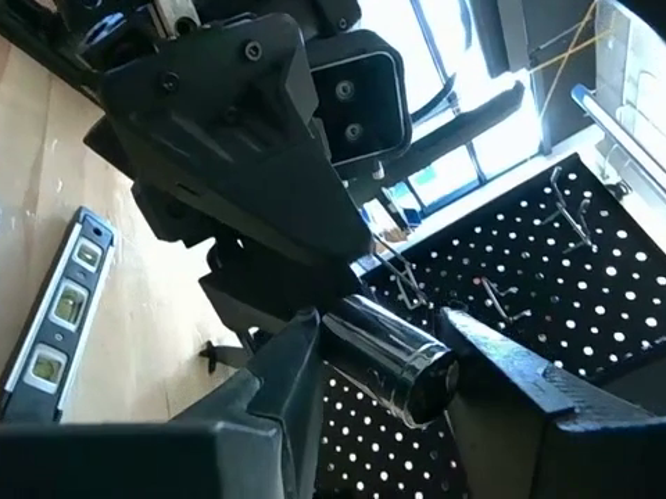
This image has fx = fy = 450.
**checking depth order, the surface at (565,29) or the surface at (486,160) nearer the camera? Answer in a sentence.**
Comparing how far the surface at (565,29) and the surface at (486,160) are from the camera, the nearer is the surface at (565,29).

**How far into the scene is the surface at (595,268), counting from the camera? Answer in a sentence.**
The distance from the camera to the surface at (595,268) is 0.37 metres.

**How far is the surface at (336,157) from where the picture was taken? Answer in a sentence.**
Along the camera's viewing axis, the surface at (336,157) is 0.19 metres out.

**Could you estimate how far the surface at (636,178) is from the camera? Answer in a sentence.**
The camera sees the surface at (636,178) at a depth of 3.69 metres.

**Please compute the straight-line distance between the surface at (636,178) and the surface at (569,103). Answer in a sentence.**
distance from the surface at (636,178) to the surface at (569,103) is roughly 0.88 metres

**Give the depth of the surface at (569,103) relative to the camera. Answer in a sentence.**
Judging by eye, the surface at (569,103) is 3.97 metres from the camera.

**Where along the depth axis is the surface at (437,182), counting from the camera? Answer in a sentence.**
From where the picture was taken, the surface at (437,182) is about 4.57 metres away.

